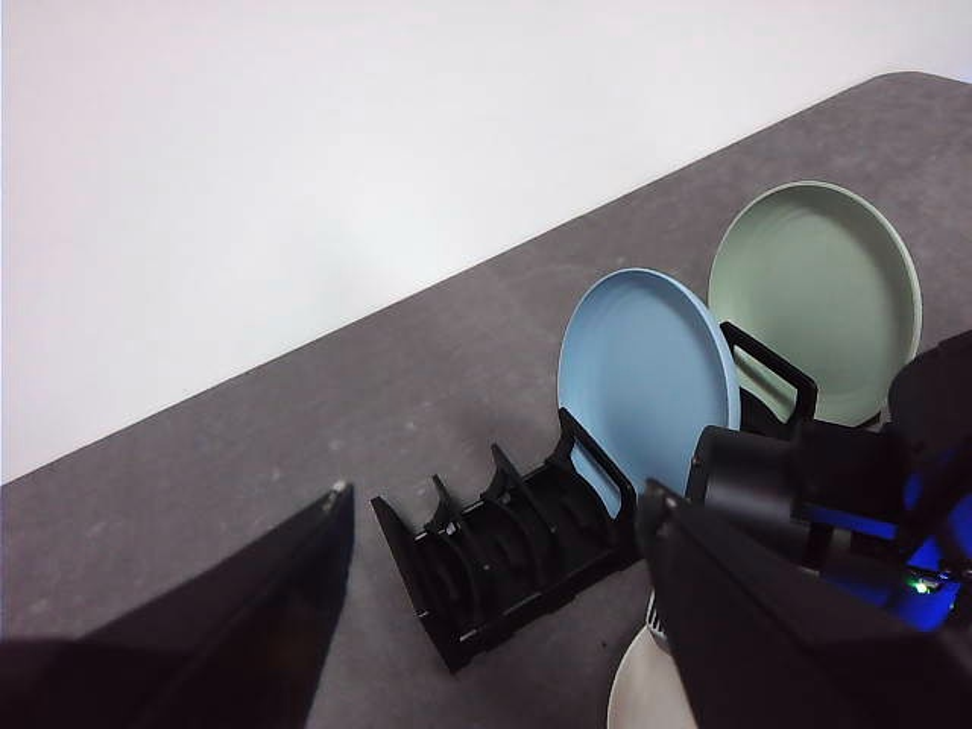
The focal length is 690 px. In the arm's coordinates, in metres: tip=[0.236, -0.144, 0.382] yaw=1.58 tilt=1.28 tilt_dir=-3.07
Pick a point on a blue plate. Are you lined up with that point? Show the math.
Blue plate: at (644, 372)
Where the gripper would land if lowered vertically: below the picture
Gap right in the picture ≈ 0.064 m
Gap up in the picture ≈ 0.342 m
Picture right, in the arm's axes = (cos(yaw), sin(yaw)) = (cos(1.58), sin(1.58)) = (-0.009, 1.000)
Picture up, in the arm's axes = (-sin(yaw), cos(yaw)) = (-1.000, -0.009)
Move = gap right × picture right + gap up × picture up = 0.064 × (-0.009, 1.000) + 0.342 × (-1.000, -0.009) = (-0.343, 0.061) m
Target = tip + move = (0.236, -0.144) + (-0.343, 0.061) = (-0.107, -0.083) m
Distance to move = √((-0.343)² + 0.061²) = 0.348 m
Lined up (within 0.02 m)? 0.348 ≥ 0.02, so no
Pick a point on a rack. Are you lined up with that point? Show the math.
Rack: at (501, 562)
Where the gripper would land if lowered vertically: below the picture
Gap right in the picture ≈ -0.075 m
Gap up in the picture ≈ 0.254 m
Picture right, in the arm's axes = (cos(yaw), sin(yaw)) = (cos(1.58), sin(1.58)) = (-0.009, 1.000)
Picture up, in the arm's axes = (-sin(yaw), cos(yaw)) = (-1.000, -0.009)
Move = gap right × picture right + gap up × picture up = -0.075 × (-0.009, 1.000) + 0.254 × (-1.000, -0.009) = (-0.253, -0.077) m
Target = tip + move = (0.236, -0.144) + (-0.253, -0.077) = (-0.017, -0.221) m
Distance to move = √((-0.253)² + (-0.077)²) = 0.264 m
Lined up (within 0.02 m)? 0.264 ≥ 0.02, so no
